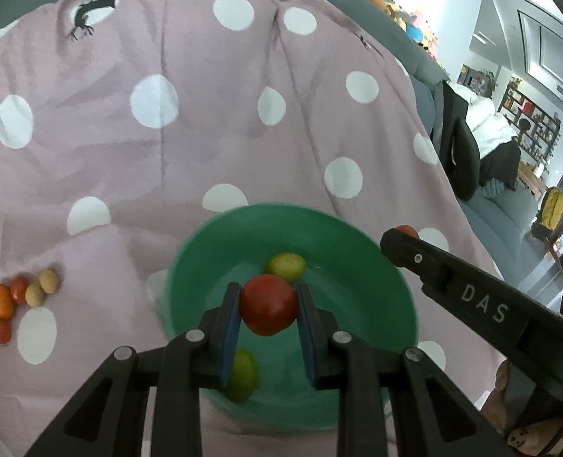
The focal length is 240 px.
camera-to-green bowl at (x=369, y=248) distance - 23.9 centimeters.
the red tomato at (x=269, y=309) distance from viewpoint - 10.5 centimeters.
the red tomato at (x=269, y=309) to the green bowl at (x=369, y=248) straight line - 16.6 centimeters.
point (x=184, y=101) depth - 27.1 centimeters.
